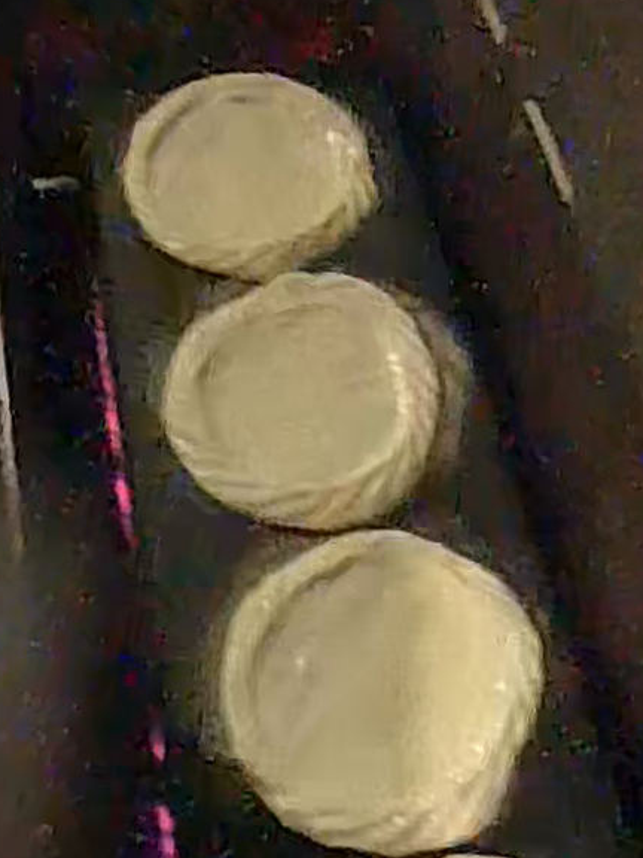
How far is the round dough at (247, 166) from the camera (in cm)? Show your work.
Edges: (120, 177), (375, 177)
True span ≈ 14.9 cm
Span in pixels = 375 - 120 = 255 px
Focal length ≈ 1090 px
Depth = focal length * true span / span in pixels = 1090 * 14.9 / 255 = 63.7 cm
